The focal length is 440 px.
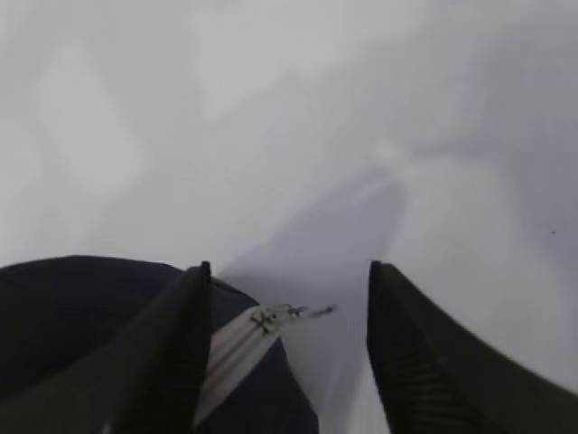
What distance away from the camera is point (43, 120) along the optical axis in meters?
0.463

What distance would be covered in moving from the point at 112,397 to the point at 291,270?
248 millimetres

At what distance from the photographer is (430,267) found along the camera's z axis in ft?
0.909

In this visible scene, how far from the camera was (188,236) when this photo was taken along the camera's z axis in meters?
0.351

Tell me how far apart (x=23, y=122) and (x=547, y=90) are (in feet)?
1.599

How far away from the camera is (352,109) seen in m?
0.333

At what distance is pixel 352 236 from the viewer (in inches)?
11.88

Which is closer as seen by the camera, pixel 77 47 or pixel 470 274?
pixel 470 274

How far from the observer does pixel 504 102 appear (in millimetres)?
293

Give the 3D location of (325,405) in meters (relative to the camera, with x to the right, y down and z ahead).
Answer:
(0.021, 0.126, 0.274)

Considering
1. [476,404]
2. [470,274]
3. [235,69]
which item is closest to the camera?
[476,404]

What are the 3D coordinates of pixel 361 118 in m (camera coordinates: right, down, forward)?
(0.052, -0.060, 0.328)

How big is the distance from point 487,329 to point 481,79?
0.165 meters

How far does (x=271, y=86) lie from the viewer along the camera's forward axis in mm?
369

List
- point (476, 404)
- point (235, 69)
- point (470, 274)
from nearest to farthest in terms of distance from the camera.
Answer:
point (476, 404) → point (470, 274) → point (235, 69)

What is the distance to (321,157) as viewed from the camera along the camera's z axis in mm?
330

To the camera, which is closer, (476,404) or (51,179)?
(476,404)

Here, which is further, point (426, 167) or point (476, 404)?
point (426, 167)

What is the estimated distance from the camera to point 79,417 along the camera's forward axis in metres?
0.058

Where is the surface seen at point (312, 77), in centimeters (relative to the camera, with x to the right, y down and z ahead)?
(1.7, -9.9, 35.6)

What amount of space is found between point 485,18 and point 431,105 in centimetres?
7.4

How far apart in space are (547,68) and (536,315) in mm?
158

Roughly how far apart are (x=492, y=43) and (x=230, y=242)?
0.766ft
